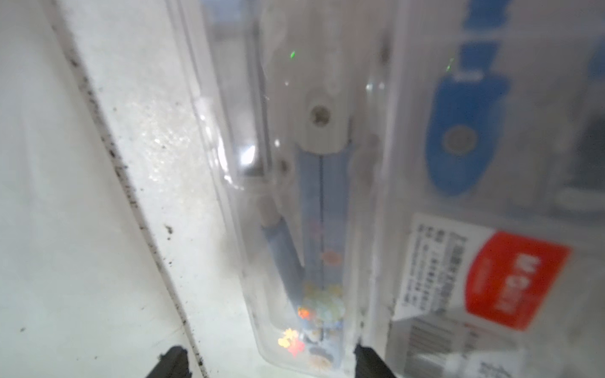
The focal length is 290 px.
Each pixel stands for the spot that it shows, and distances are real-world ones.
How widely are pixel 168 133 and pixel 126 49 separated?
1.06 inches

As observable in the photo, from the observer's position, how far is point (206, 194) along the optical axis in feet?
0.36

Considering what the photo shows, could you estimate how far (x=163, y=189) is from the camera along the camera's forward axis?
0.11 meters

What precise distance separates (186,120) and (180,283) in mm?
75

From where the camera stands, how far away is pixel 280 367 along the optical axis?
5.86 inches

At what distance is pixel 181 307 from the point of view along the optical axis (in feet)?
0.45

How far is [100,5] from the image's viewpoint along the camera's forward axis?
7.9cm

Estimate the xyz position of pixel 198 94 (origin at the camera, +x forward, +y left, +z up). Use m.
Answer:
(0.092, 0.035, 0.029)

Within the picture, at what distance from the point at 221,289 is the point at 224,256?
0.063ft

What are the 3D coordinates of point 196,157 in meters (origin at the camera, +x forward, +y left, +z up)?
(0.104, 0.040, 0.011)

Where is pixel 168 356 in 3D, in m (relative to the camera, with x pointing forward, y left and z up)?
(0.079, 0.040, -0.047)

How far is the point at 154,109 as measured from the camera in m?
0.10

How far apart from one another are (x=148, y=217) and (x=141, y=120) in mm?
39

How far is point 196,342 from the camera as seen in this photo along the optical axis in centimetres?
14.7

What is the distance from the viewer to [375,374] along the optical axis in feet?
0.27

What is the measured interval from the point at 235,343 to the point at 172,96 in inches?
4.67

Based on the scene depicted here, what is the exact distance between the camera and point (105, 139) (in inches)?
3.96

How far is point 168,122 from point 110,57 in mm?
25
